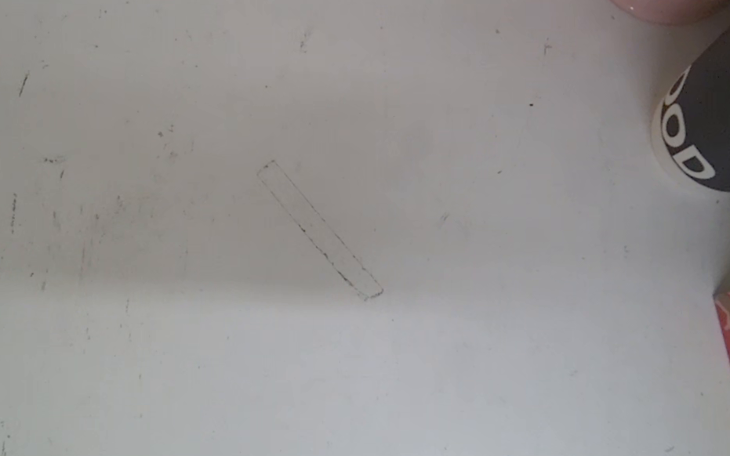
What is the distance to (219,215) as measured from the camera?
278 mm

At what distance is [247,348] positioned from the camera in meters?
0.265

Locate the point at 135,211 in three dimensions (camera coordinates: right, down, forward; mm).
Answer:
(-125, -7, 275)

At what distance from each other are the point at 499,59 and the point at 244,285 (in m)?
0.183

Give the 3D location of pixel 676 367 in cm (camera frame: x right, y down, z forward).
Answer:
(15.9, 6.9, 28.0)

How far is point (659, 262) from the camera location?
0.952ft

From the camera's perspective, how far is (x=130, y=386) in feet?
0.842

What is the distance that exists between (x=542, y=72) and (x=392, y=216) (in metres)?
0.114

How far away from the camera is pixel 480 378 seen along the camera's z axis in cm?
27.1

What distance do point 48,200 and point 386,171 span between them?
184 millimetres

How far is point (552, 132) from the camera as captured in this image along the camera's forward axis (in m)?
0.300

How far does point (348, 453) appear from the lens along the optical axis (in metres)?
0.258

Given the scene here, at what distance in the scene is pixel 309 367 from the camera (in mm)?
265

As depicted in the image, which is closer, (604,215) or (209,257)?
(209,257)

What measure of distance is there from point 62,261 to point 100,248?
2.1 cm

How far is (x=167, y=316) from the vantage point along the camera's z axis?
26.5 centimetres

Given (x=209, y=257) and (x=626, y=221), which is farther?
(x=626, y=221)

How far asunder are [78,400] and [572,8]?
33.4 cm

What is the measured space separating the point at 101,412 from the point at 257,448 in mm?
82

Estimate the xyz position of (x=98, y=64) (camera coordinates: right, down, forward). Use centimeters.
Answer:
(-15.0, -8.5, 29.0)

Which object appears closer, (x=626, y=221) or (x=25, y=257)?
(x=25, y=257)
